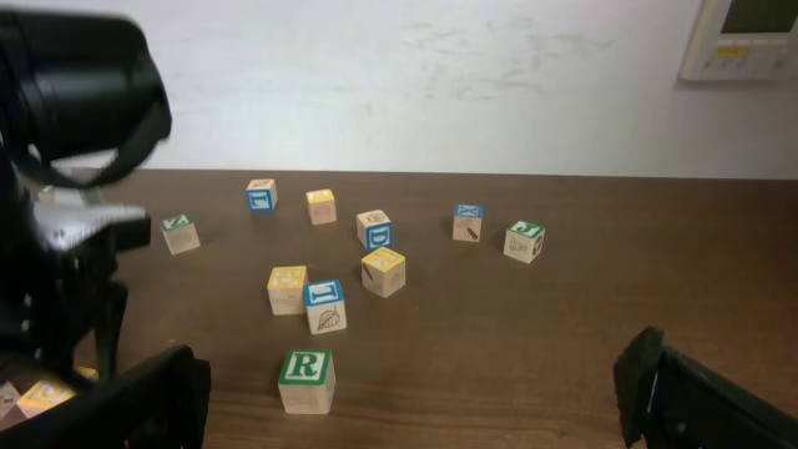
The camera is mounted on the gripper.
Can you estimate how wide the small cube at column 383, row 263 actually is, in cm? 4.0 centimeters.
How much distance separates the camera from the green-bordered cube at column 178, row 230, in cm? 43.5 centimeters.
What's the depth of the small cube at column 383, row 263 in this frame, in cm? 36.7 centimeters.
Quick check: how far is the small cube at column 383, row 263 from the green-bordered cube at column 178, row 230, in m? 0.235 meters.
